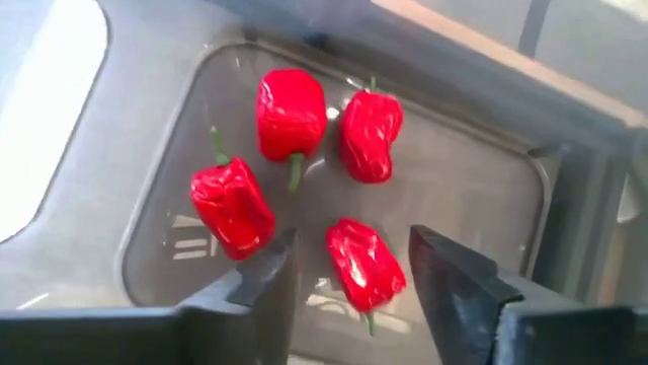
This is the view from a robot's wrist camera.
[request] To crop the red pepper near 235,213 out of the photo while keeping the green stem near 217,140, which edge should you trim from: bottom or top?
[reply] Bottom
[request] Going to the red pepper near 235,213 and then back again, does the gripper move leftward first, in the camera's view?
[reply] Yes
